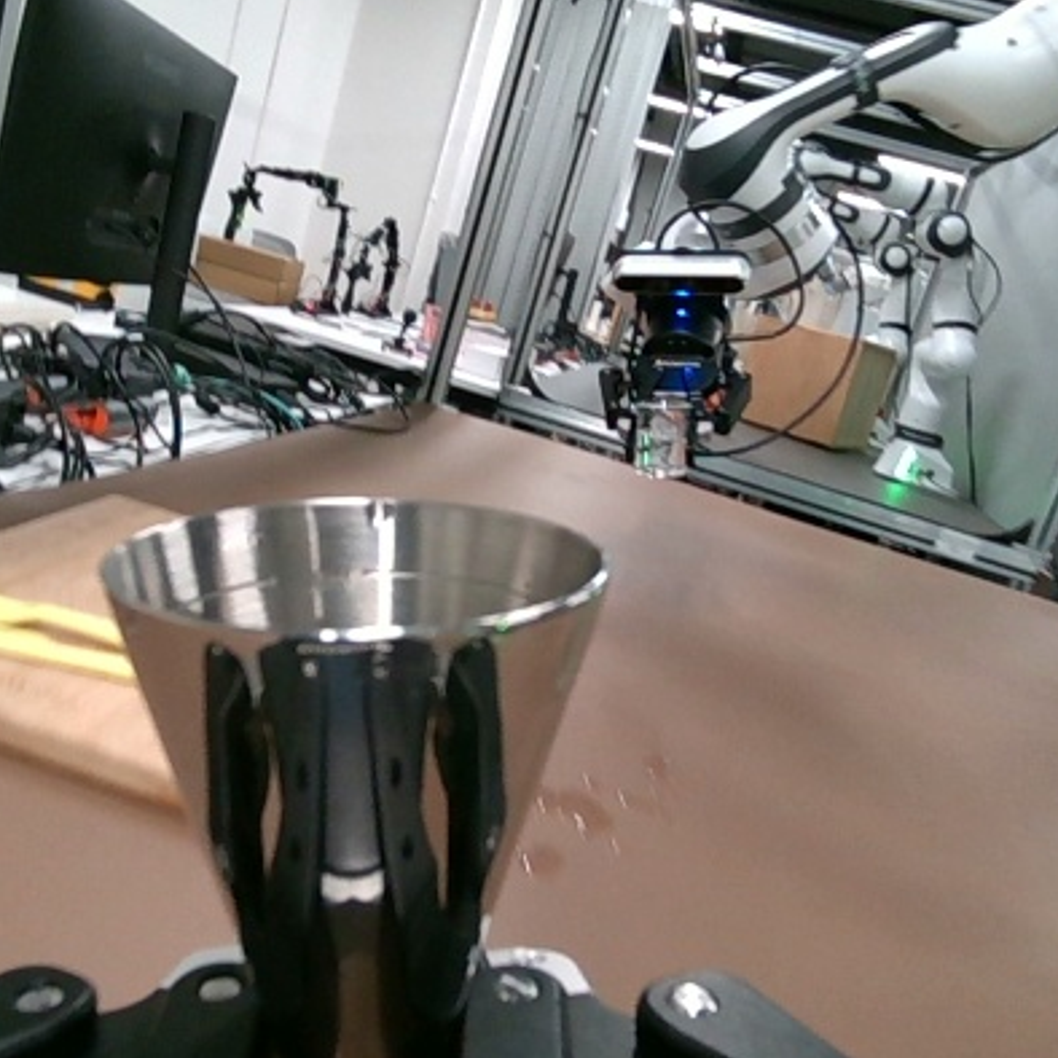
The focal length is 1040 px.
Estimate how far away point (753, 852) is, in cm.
54.1
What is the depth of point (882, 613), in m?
1.172
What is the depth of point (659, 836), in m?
0.533
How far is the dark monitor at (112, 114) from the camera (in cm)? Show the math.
True size ~ 31.3 cm
Edge pixels: (73, 278), (138, 9)
Size in pixels = sqrt((138 - 73)**2 + (278 - 9)**2) = 277 px
Distance = focal length * true size / size in pixels = 1040 * 31.3 / 277 = 117.5 cm
